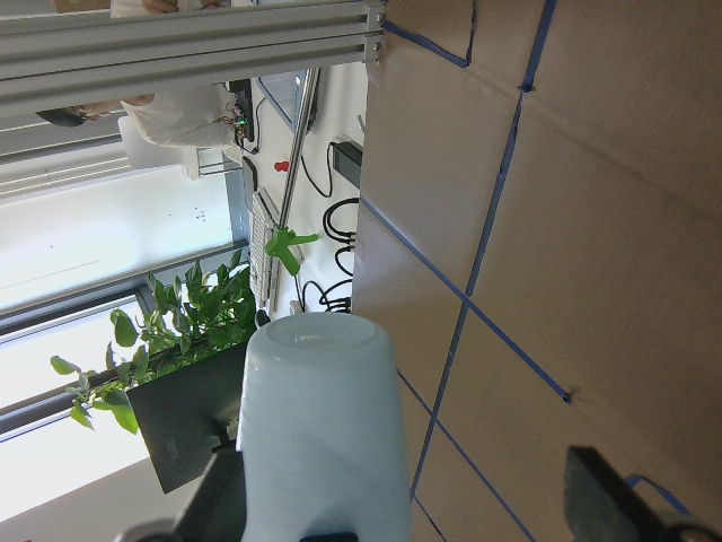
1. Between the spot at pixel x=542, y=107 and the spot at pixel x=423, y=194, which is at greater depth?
The spot at pixel x=423, y=194.
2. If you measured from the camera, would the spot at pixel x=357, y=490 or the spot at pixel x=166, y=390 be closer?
The spot at pixel x=357, y=490.
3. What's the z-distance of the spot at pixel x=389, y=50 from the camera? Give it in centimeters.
Around 58.1 cm.
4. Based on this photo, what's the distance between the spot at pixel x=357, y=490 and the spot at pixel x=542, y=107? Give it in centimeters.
Around 36.2 cm.
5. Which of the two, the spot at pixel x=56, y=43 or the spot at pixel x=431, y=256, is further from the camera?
The spot at pixel x=431, y=256.
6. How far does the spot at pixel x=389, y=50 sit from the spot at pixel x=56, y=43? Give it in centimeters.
Around 32.5 cm.
